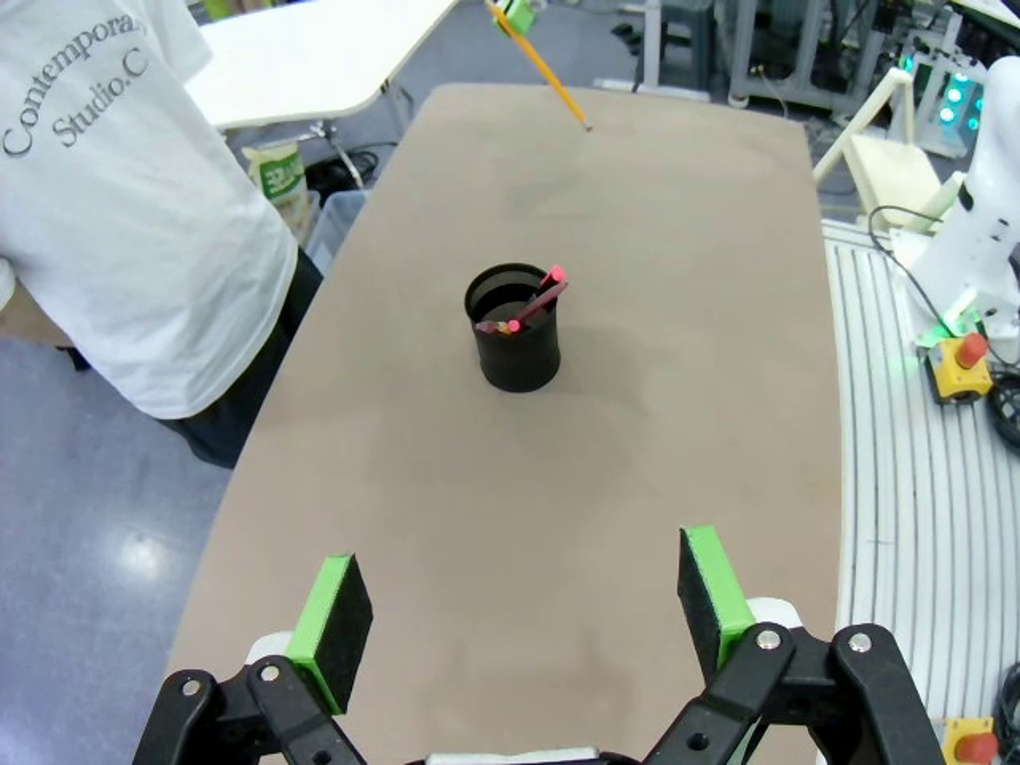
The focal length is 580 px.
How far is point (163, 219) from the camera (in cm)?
55.6
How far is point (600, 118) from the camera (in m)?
0.788
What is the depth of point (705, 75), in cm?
226.3
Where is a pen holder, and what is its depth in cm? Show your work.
Pixel: (518, 362)
Edge pixels: (500, 265), (533, 389)
Apparent span = sqrt((533 - 500)^2 + (389 - 265)^2) = 128 px
Real span ≈ 12.4 cm
Depth = focal length * real span / apparent span = 580 * 12.4 / 128 = 56.2 cm
